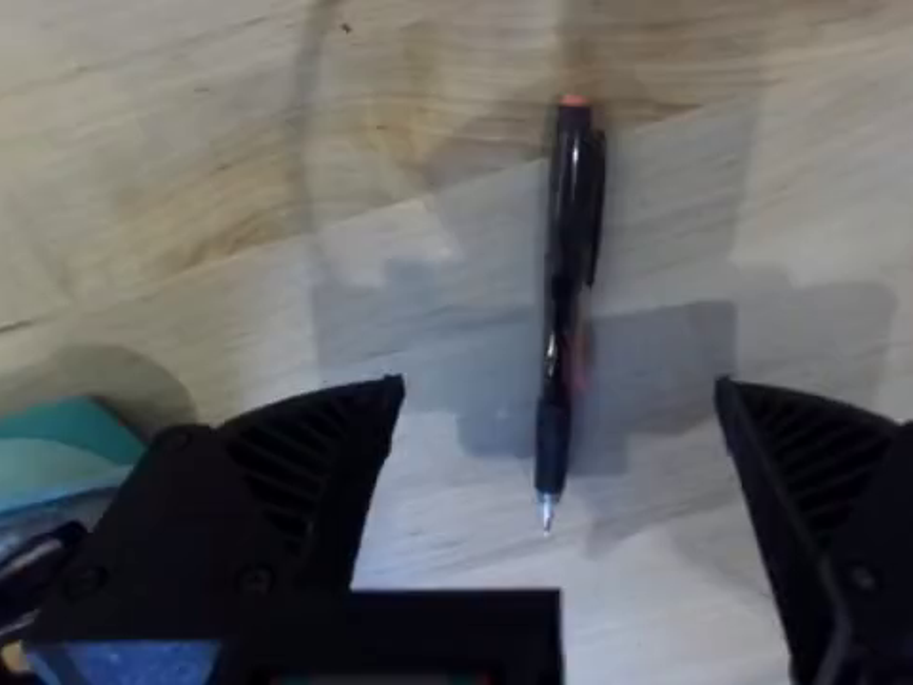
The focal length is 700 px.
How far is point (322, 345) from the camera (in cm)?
23.0
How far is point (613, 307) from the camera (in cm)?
22.6
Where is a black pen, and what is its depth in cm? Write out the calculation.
Pixel: (567, 313)
Edges: (559, 500), (582, 99)
Apparent size = √((582 - 559)² + (500 - 99)²) = 402 px
Real size ≈ 13.2 cm
Depth = focal length · real size / apparent size = 700 · 13.2 / 402 = 23.0 cm
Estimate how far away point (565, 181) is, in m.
0.20
